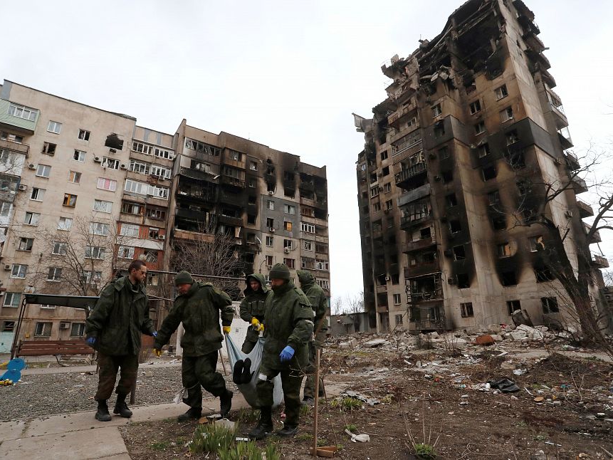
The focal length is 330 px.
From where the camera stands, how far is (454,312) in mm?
28596

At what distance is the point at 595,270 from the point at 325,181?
31.0 meters

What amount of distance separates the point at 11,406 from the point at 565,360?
1173cm

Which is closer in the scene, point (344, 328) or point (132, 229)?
point (132, 229)

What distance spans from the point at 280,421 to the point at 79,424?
2410 mm

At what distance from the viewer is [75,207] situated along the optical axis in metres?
30.0

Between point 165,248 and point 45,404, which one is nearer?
point 45,404

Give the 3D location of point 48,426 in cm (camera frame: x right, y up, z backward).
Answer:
(-298, -228, -385)

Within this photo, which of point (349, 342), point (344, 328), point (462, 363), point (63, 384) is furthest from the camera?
point (344, 328)

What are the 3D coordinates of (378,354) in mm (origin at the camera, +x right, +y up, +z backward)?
(3436, -5943, -15925)

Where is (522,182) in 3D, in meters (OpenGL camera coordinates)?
(18.15, 3.98, -28.01)

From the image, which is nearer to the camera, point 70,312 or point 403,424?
point 403,424

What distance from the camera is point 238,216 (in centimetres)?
3820

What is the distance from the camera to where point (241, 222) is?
37007 millimetres

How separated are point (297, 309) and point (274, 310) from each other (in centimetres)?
33

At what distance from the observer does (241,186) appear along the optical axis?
38258 mm

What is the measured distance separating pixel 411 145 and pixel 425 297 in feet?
54.0

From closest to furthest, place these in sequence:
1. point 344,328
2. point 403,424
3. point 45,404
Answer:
point 403,424
point 45,404
point 344,328

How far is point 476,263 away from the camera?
1105 inches

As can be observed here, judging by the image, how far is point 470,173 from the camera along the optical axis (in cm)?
3199

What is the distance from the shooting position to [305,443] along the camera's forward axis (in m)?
3.50

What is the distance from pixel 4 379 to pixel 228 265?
2342 cm

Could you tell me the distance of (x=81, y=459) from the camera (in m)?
2.88
